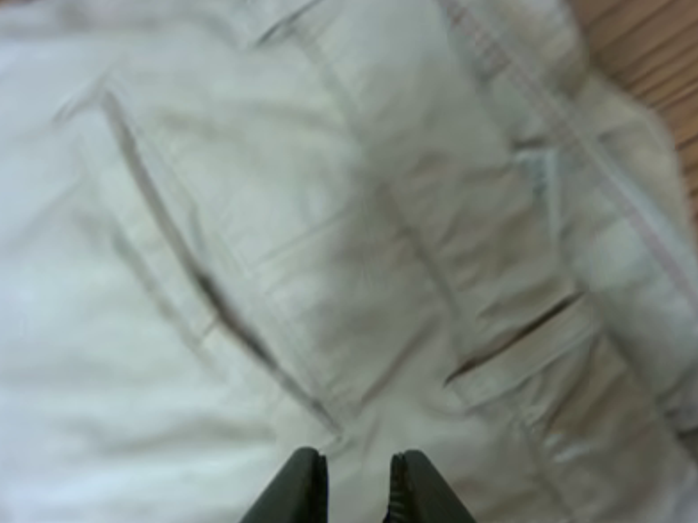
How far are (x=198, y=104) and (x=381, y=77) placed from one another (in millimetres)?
62

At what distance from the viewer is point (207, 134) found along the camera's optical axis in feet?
0.648

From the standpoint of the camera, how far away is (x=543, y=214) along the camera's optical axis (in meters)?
0.191

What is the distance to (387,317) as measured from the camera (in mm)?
205

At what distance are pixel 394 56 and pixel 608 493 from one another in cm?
17.6

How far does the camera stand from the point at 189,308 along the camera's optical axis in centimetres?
21.1

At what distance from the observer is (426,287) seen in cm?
20.1

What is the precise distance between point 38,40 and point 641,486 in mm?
268

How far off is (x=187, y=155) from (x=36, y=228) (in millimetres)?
67

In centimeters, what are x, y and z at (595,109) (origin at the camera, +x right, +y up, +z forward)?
(8.1, 5.0, 18.7)

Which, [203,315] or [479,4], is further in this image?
[203,315]

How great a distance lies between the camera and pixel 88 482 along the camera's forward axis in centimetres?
23.6

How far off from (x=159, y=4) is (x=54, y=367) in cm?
14.2

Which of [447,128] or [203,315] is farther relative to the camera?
[203,315]

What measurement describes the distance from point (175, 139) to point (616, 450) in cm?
19.4

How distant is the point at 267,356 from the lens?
0.699ft

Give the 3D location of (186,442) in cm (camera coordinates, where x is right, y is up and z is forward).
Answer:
(-6.3, -7.0, 22.5)

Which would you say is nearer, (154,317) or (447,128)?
(447,128)

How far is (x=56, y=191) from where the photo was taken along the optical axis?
21.1 centimetres

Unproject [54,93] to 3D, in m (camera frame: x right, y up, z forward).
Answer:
(-0.102, 0.058, 0.201)

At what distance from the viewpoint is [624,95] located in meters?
0.193
